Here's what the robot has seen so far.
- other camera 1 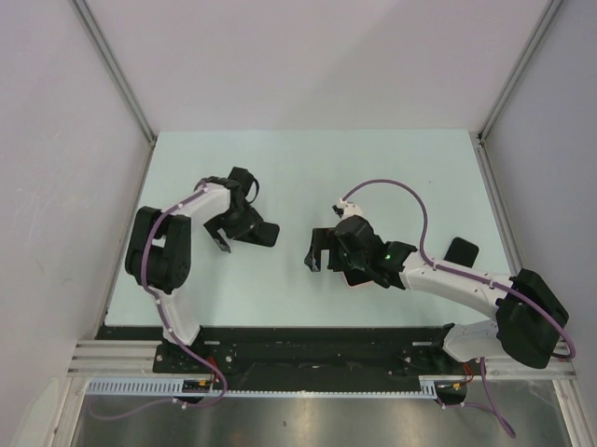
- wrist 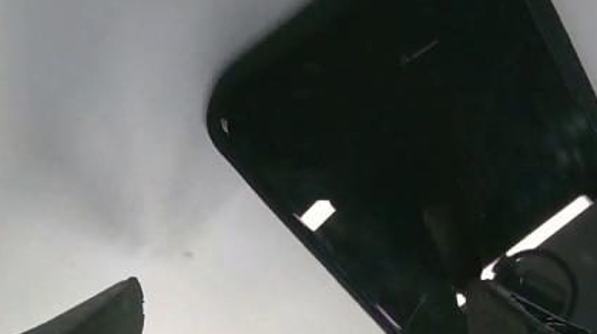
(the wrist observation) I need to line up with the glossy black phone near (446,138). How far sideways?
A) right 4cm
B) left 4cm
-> A
